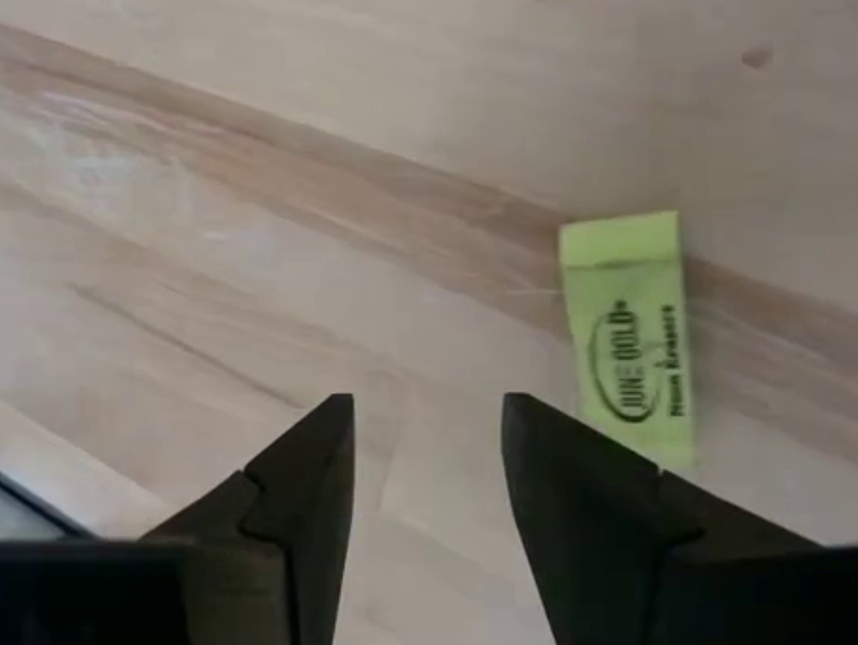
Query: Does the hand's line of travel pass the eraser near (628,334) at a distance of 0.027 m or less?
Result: no
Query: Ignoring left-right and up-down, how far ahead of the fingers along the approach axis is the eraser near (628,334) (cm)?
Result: Roughly 0.6 cm ahead of the tips.
